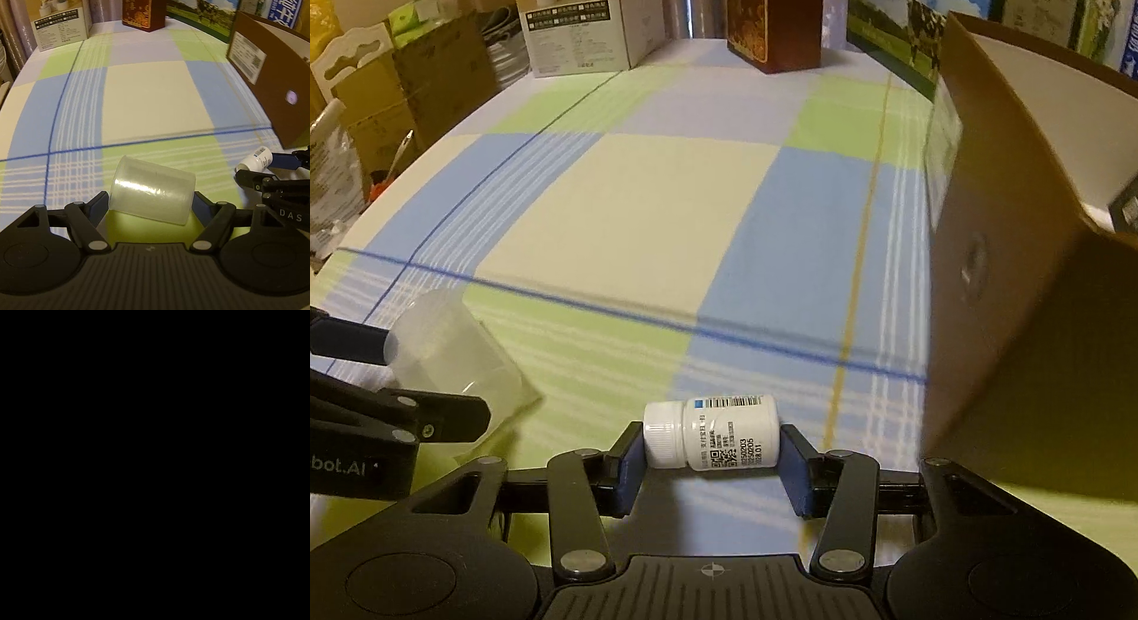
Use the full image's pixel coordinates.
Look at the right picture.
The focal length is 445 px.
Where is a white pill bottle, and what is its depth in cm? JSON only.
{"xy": [713, 432], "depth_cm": 13.1}
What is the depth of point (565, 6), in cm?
37.1
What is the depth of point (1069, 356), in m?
0.09
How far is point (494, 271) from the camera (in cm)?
24.2
